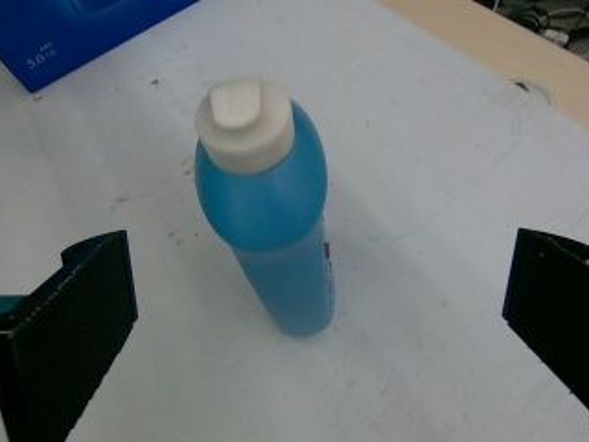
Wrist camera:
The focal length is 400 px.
further back: pixel (291, 275) or pixel (148, 135): pixel (148, 135)
the blue bottle at (278, 216) depth from viewpoint (inches): 5.4
closer one (pixel (317, 240), pixel (475, 118)): pixel (317, 240)
